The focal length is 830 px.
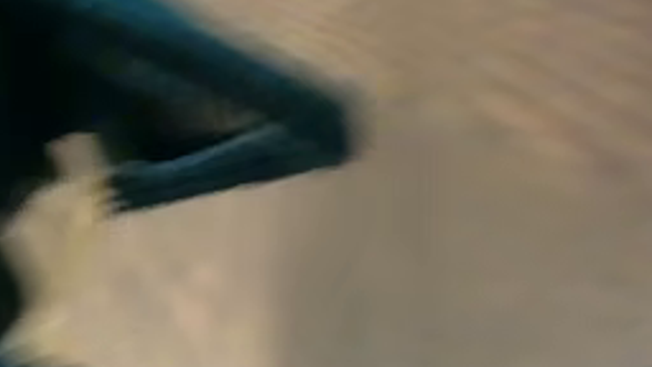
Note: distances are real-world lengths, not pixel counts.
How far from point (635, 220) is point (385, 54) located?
0.684 ft

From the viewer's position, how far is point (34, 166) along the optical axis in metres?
0.187

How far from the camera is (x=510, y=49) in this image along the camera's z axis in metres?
0.402

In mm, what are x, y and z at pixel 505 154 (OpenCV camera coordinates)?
(81, -12, 383)

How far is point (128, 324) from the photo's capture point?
691mm

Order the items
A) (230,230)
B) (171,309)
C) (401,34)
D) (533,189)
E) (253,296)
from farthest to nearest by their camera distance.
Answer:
(171,309) → (230,230) → (253,296) → (401,34) → (533,189)

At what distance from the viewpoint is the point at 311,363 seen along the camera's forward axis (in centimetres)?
45.7

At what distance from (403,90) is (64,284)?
542mm

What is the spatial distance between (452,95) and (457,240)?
7.9 centimetres

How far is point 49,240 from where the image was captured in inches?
37.78

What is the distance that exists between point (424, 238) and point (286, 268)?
124 mm

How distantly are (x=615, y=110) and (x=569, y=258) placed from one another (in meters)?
0.062

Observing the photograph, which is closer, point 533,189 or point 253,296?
point 533,189

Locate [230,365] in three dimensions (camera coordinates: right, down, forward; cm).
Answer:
(-6.3, 12.0, 53.2)

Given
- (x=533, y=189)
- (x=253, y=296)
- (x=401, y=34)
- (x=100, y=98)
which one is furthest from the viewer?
(x=253, y=296)

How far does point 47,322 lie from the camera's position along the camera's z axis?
887 millimetres

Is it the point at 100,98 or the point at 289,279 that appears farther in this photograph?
the point at 289,279

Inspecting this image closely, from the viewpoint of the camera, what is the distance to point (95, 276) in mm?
797

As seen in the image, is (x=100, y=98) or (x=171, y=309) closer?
(x=100, y=98)

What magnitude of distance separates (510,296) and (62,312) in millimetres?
620

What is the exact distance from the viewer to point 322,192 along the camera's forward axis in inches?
19.72

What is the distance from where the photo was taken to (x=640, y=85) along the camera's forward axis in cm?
33.4

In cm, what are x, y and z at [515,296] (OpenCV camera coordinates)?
(8.0, 4.9, 35.2)
